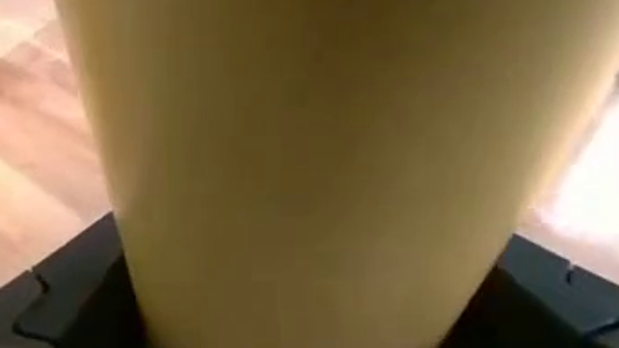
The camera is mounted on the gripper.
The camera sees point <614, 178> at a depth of 5.2 in.
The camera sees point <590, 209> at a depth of 5.0 in.
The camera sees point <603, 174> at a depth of 5.2 in.
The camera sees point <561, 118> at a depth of 2.1 in.
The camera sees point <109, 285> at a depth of 2.9 in.
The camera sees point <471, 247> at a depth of 2.6 in.
